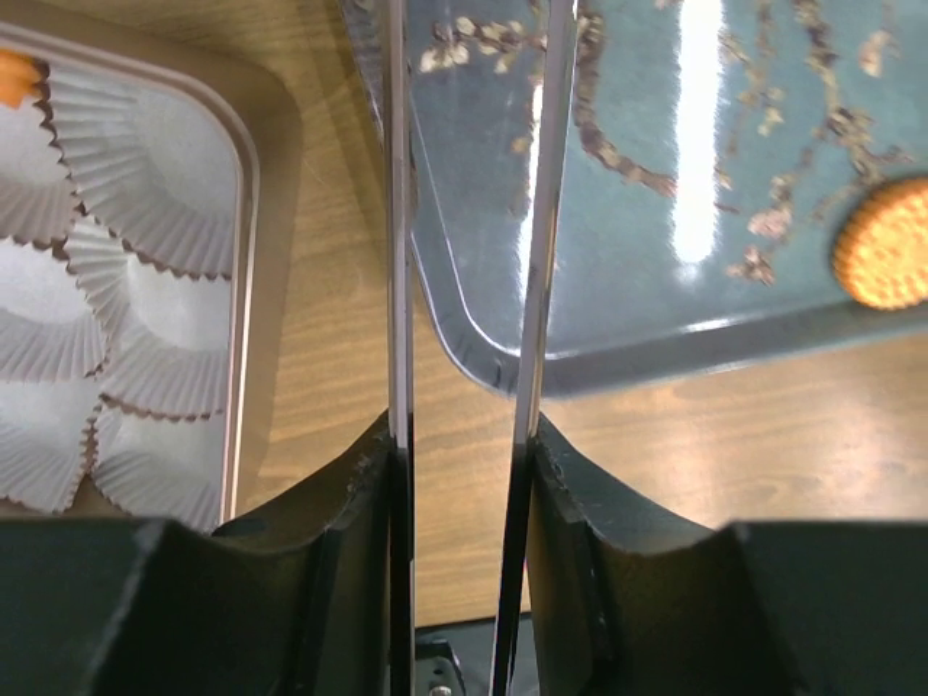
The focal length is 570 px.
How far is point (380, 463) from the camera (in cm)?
10.7
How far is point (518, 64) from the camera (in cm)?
18.2
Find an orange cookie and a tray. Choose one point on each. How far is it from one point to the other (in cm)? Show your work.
Orange cookie: at (880, 253), depth ≈ 20.7 cm
Tray: at (717, 151), depth ≈ 19.8 cm
Offset across the image ≈ 7.3 cm
Depth offset = 20.7 − 19.8 = 0.9 cm
Total distance = √(offset across the image² + depth offset²) = √(7.3² + 0.9²) = 7.4 cm
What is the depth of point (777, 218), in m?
0.211
